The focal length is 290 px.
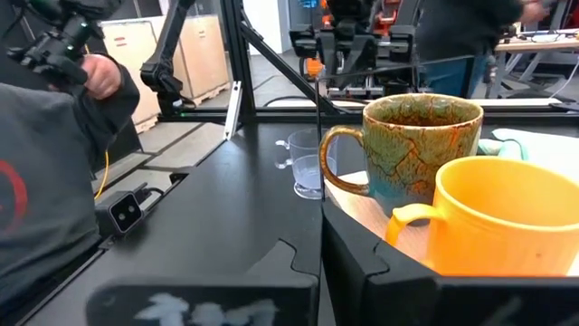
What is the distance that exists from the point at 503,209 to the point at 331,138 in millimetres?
149

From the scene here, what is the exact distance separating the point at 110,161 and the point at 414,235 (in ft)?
9.134

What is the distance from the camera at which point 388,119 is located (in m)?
0.309

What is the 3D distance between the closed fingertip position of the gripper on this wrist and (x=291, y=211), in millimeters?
297

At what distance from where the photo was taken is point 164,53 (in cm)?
74.9

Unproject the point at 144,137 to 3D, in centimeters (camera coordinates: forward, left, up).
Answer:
(308.6, 155.3, 29.2)

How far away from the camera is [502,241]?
0.164m

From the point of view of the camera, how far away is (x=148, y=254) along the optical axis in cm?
35.4

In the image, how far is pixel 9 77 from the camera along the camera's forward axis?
177.1cm

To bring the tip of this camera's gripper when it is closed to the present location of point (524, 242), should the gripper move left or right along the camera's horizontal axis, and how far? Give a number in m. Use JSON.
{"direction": "right", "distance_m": 0.117}

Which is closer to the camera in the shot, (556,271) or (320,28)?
(556,271)

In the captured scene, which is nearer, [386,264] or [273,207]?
[386,264]

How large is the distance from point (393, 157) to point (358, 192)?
0.064 meters

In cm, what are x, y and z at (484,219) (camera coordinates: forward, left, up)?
(16.5, -11.0, -3.1)

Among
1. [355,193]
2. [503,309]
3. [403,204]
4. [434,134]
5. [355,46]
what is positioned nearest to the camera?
[503,309]

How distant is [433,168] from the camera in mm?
240

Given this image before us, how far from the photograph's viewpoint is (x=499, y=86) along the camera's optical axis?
2.227m

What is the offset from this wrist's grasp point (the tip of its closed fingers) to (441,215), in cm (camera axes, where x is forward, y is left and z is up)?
(8.2, -8.7, -1.4)

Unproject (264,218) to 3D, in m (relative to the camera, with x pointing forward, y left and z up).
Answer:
(0.394, 0.036, -0.072)

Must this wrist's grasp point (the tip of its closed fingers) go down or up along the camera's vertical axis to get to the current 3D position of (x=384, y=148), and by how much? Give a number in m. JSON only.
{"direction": "up", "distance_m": 0.032}

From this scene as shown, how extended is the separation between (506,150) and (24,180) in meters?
0.816

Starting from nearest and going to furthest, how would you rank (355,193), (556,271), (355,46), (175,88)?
(556,271)
(355,193)
(355,46)
(175,88)

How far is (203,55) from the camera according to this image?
3570mm

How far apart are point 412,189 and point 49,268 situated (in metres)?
0.690

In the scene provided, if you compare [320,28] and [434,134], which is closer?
[434,134]

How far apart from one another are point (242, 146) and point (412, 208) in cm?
46.3

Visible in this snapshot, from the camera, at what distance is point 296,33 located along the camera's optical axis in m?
0.470
